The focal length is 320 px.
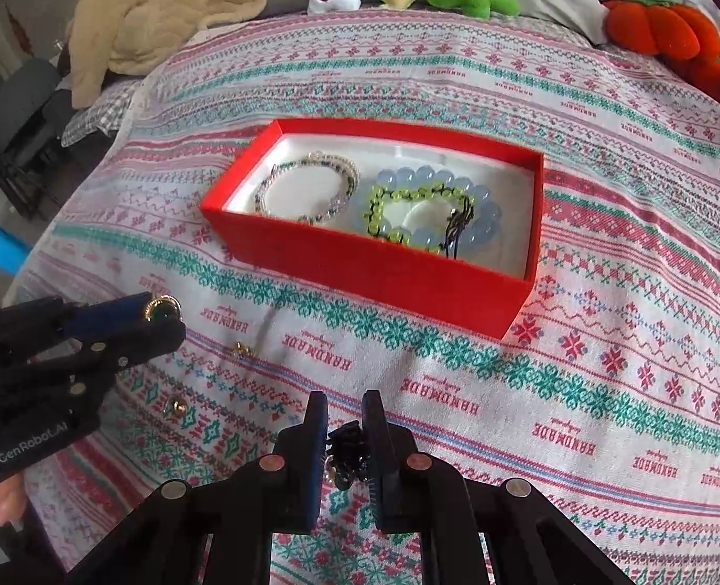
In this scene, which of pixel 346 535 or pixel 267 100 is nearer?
pixel 346 535

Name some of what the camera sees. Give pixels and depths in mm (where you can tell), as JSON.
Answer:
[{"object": "beige blanket", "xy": [161, 12]}, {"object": "clear bead bracelet", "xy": [307, 185]}, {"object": "pale blue bead bracelet", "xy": [486, 211]}, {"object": "red box", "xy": [375, 269], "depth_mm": 149}, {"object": "dark green stone", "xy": [162, 311], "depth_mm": 145}, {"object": "green bead bracelet", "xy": [396, 195]}]

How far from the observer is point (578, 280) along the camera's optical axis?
16.0 cm

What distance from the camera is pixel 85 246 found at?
25.6 centimetres

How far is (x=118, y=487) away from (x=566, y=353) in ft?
0.90

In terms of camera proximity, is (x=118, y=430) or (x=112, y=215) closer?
(x=118, y=430)

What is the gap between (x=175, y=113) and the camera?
1.137ft

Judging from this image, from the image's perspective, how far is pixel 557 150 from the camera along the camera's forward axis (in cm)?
20.4

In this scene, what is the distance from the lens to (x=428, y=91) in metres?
0.26

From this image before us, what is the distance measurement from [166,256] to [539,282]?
0.25 m

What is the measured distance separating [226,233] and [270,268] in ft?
0.12

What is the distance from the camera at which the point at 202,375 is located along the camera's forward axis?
0.575ft

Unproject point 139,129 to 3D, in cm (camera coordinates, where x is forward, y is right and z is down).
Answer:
(36.5, -33.1, -26.0)

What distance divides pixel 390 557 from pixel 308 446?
0.276ft

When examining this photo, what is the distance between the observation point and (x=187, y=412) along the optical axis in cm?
16.4

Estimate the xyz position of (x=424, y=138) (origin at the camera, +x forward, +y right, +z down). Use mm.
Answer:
(174, 39, -91)

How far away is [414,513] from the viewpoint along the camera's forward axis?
6.2 cm

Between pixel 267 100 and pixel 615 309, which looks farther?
pixel 267 100
